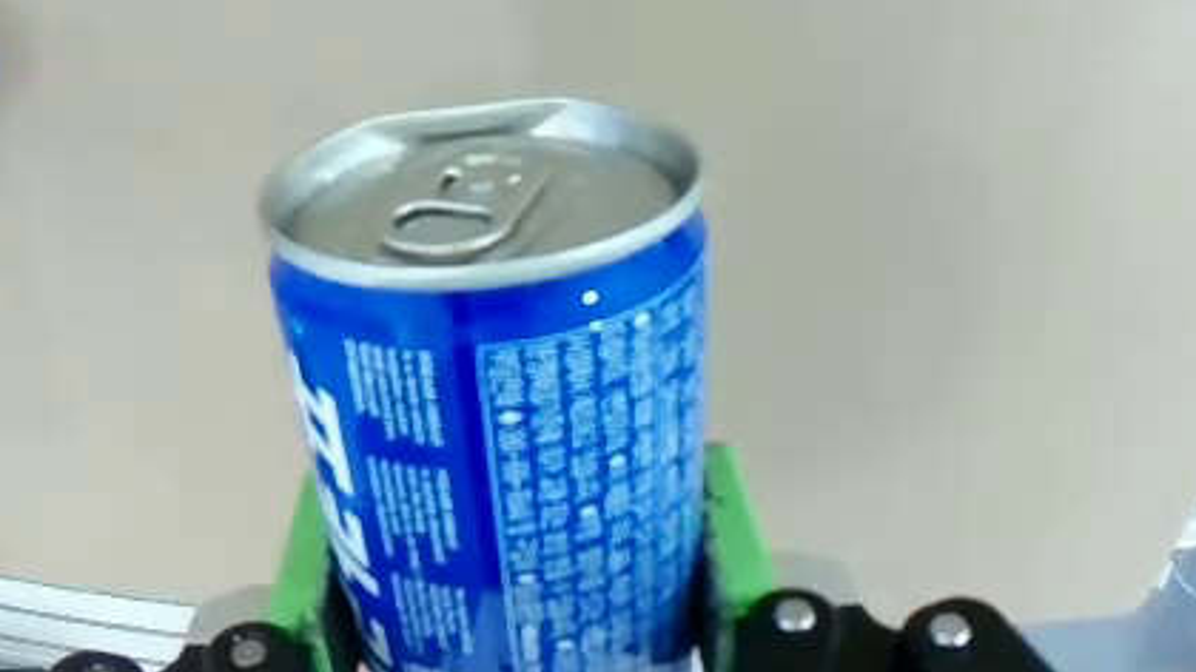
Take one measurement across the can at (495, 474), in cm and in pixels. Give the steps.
Physical size ≈ 4.8 cm
Endpoints: (319, 494), (699, 452)
Apparent size = √((699 - 319)² + (494 - 452)²) = 382 px
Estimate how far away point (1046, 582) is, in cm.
46.1
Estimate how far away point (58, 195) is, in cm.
34.0
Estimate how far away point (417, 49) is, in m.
0.331
